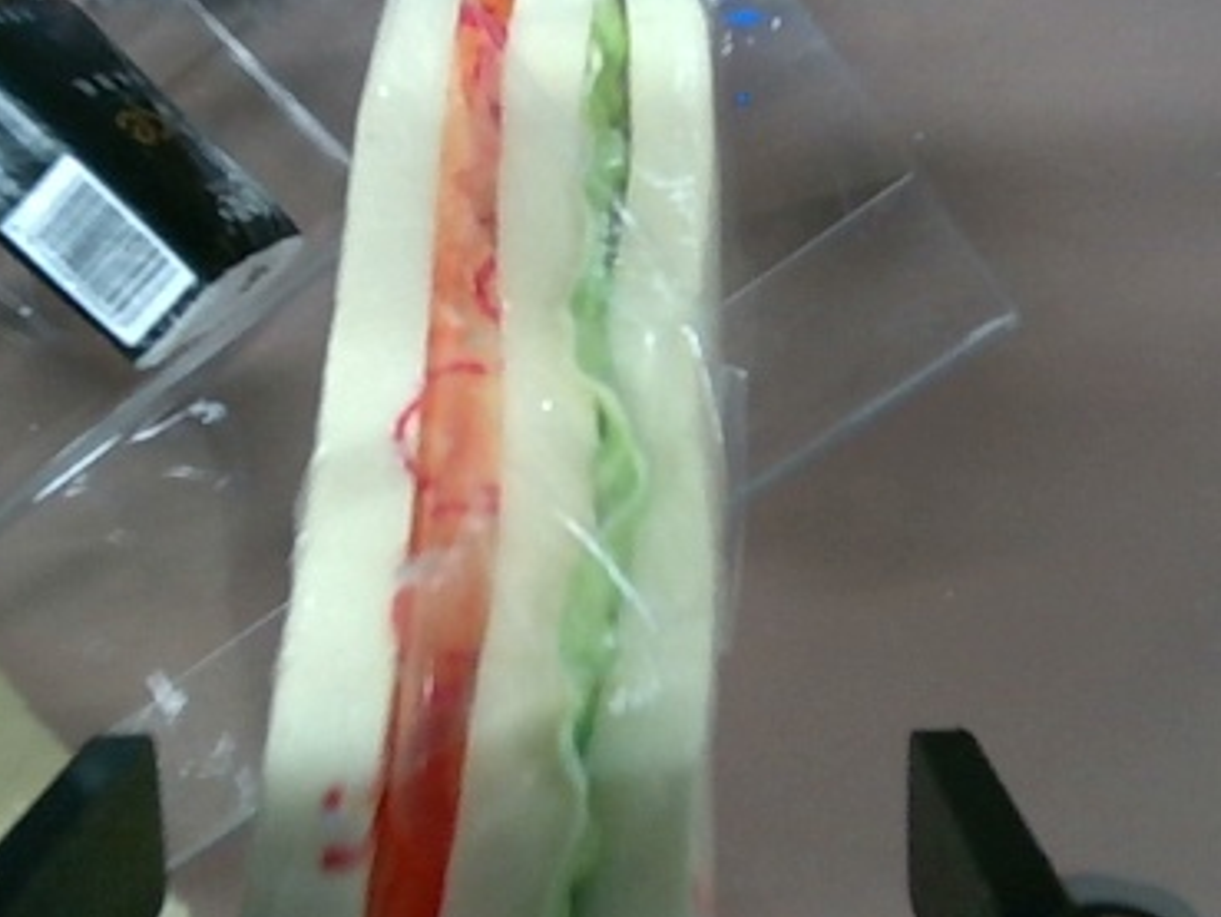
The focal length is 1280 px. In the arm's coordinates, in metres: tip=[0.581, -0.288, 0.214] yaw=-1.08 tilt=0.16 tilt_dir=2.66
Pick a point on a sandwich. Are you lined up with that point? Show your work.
Sandwich: pixel (474, 885)
Going straight down, the gripper lands at: (546, 744)
Error right in the picture ≈ -0.004 m
Error up in the picture ≈ -0.003 m
Picture right, in the arm's axes = (cos(yaw), sin(yaw)) = (cos(-1.08), sin(-1.08)) = (0.471, -0.882)
Picture up, in the arm's axes = (-sin(yaw), cos(yaw)) = (0.882, 0.471)
Move = error right · picture right + error up · picture up = -0.004 · (0.471, -0.882) + (-0.003) · (0.882, 0.471) = (-0.005, 0.002) m
Target = tip + move = (0.581, -0.288) + (-0.005, 0.002) = (0.576, -0.286) m
Length of the move = √((-0.005)² + 0.002²) = 0.005 m
Lined up (within 0.02 m)? 0.005 < 0.02, so yes
